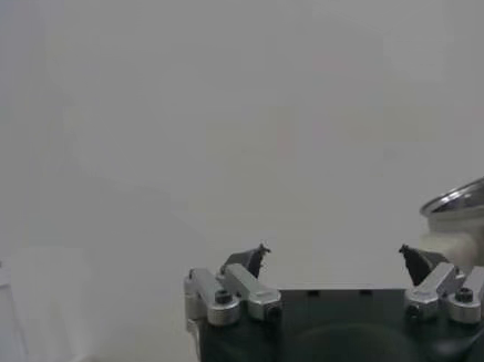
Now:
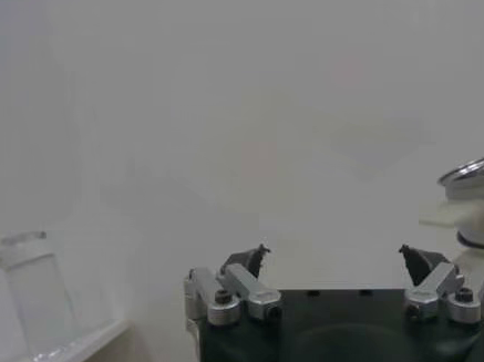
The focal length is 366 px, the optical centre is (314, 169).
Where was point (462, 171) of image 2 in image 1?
[444, 199]
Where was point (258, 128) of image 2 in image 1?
[236, 151]
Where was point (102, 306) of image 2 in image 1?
[62, 339]
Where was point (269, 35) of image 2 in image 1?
[249, 57]
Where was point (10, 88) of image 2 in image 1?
out of view
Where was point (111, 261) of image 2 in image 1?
[74, 291]
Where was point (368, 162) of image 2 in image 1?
[348, 187]
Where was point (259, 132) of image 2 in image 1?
[237, 155]
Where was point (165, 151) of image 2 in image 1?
[137, 173]
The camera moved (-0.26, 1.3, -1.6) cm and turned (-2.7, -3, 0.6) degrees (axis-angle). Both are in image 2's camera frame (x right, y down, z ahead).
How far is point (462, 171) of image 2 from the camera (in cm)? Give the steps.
Same point in image 1: (444, 199)
Lens distortion: small
Without the rotation = (444, 199) rotated by (2.7, 3, -0.6) degrees = (466, 181)
Parallax in y = 181 − 171 = 10 px
Pixels from centre = 181 − 169 = 12 px
Depth = (focal length × move down − pixels from centre × move ahead) ÷ parallax = (366 × 1.3 − 12 × (-1.6)) ÷ 10 = (475.8 − (-19.2)) ÷ 10 = 495 ÷ 10 = 49.5 cm
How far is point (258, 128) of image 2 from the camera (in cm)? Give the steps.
Same point in image 1: (236, 151)
Lens distortion: small
Without the rotation = (236, 151) rotated by (2.7, 3, -0.6) degrees = (255, 135)
Parallax in y = 135 − 128 = 7 px, too small to triangulate
Depth by eye ≈ 63.8 cm
